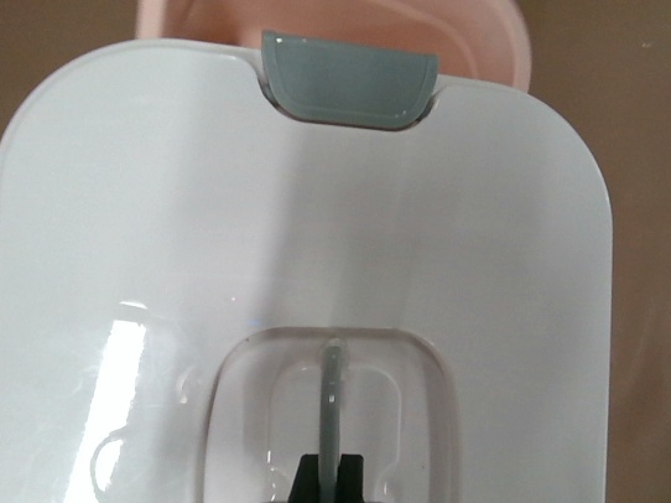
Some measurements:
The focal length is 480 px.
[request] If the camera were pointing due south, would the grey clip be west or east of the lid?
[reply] west
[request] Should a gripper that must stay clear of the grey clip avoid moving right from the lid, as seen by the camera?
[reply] yes
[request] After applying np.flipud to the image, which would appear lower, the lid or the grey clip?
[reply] the grey clip
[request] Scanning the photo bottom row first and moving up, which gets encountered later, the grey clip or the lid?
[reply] the grey clip
